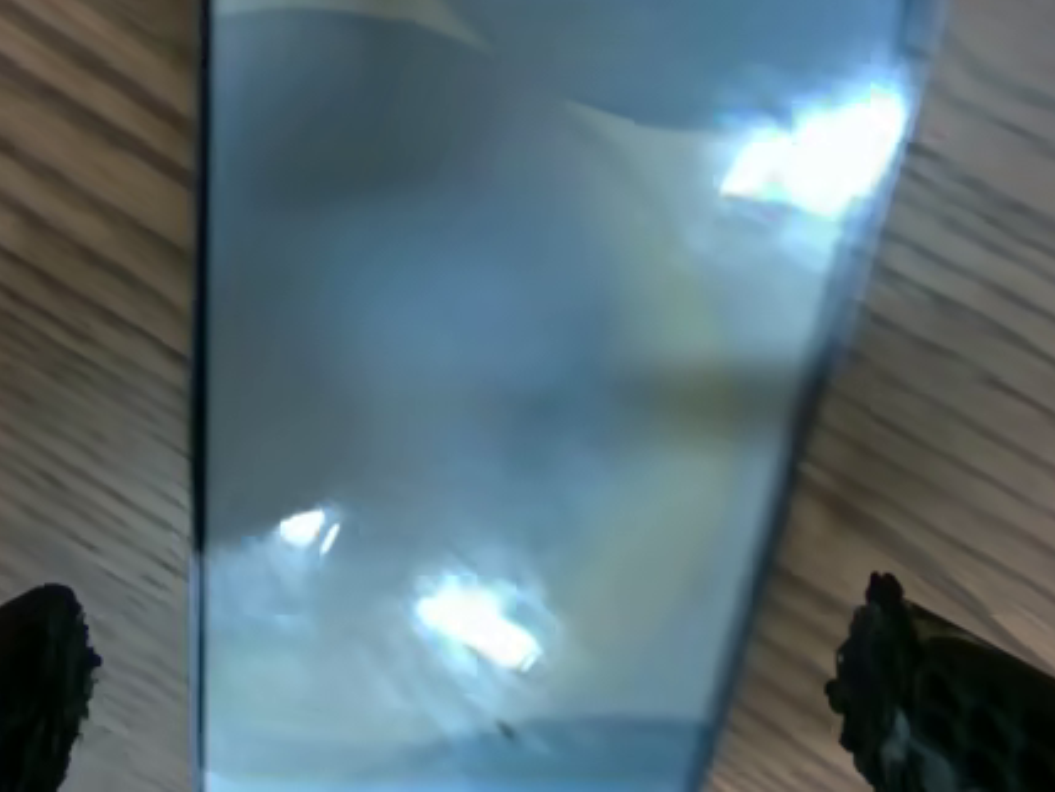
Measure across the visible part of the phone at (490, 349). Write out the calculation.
Real size: about 8.1 cm
Endpoints: (197, 349), (834, 349)
Size in the image = 834 - 197 = 637 px
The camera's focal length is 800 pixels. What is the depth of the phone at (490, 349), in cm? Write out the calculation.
Depth = focal length * real size / size in the image = 800 * 8.1 / 637 = 10.2 cm
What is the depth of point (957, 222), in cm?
9.6
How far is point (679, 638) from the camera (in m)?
0.109
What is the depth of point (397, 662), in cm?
11.2
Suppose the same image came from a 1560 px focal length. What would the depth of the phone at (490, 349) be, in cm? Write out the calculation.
Depth = focal length * real size / size in the image = 1560 * 8.1 / 637 = 19.8 cm
